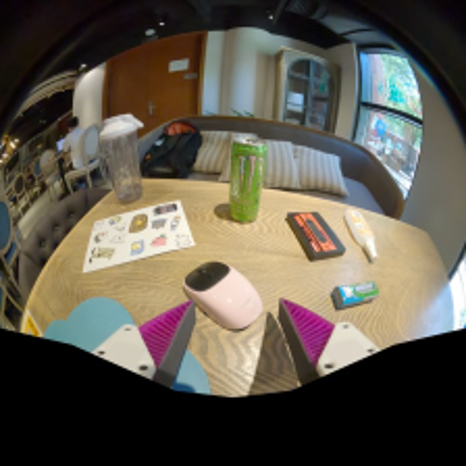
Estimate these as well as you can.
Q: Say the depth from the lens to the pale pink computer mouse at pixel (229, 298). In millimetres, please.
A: 192 mm.
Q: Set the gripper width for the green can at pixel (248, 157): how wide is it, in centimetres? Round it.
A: 5 cm.
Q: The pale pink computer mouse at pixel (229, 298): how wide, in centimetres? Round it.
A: 6 cm.
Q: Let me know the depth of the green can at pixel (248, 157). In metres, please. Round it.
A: 0.26 m.
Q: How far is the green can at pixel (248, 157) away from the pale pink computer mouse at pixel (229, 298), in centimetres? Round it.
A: 20 cm.
